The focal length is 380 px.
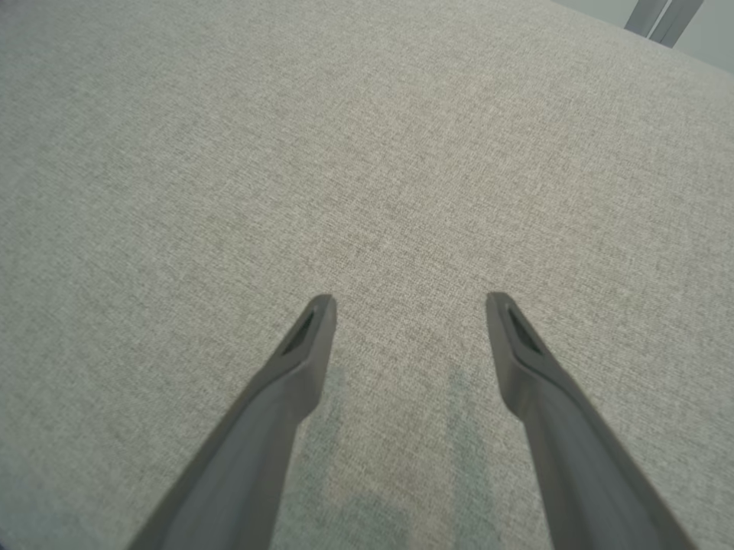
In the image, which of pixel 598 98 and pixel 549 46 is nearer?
pixel 598 98

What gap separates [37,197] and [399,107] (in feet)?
0.634

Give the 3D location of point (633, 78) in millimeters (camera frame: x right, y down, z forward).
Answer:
(177, -131, 232)

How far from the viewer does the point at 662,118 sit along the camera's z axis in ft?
0.695

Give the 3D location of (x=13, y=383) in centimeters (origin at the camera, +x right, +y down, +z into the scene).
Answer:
(-15.0, 4.6, 16.4)

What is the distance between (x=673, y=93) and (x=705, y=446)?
0.721ft

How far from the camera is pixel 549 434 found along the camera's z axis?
0.222 feet

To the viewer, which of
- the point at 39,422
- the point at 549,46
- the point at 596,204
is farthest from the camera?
the point at 549,46

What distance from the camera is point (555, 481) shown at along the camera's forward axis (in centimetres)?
6.3

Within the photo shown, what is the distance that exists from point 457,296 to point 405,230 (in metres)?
0.039

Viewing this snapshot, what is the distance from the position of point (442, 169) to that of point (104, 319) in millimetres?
169

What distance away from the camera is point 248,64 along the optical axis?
0.230 m

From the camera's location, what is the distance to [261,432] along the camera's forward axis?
6.9cm

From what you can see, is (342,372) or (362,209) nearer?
(342,372)

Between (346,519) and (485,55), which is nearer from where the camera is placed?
(346,519)

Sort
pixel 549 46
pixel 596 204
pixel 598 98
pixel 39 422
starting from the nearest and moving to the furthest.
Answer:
pixel 39 422, pixel 596 204, pixel 598 98, pixel 549 46

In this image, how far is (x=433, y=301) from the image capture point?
16.0 cm

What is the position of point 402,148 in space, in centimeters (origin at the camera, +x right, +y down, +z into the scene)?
(1.9, -6.7, 19.7)

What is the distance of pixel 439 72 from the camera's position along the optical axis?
22.6cm

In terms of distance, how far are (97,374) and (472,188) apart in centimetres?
18.5

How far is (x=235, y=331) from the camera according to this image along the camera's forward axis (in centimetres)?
16.0

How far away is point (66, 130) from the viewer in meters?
0.213

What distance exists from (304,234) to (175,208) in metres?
0.065
